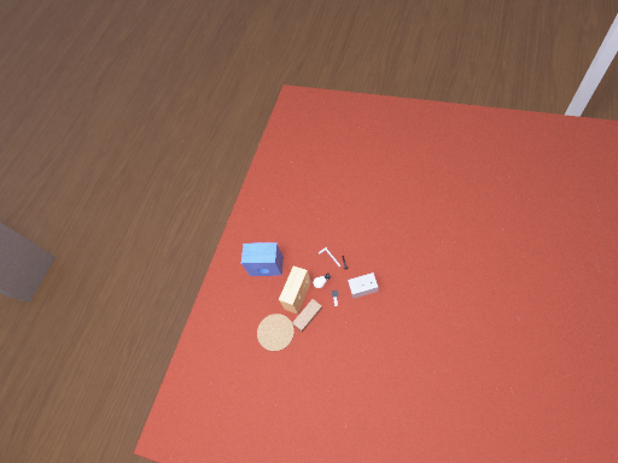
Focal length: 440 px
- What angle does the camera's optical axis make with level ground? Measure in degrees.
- Roughly 61 degrees
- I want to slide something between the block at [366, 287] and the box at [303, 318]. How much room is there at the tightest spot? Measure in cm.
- Roughly 8.1 cm
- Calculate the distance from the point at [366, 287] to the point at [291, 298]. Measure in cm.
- Roughly 18.8 cm
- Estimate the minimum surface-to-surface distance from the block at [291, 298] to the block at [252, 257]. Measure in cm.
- Roughly 4.5 cm
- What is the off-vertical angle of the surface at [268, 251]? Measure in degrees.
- Roughly 90 degrees
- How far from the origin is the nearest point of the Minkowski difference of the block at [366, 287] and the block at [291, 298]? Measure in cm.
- Roughly 9.8 cm
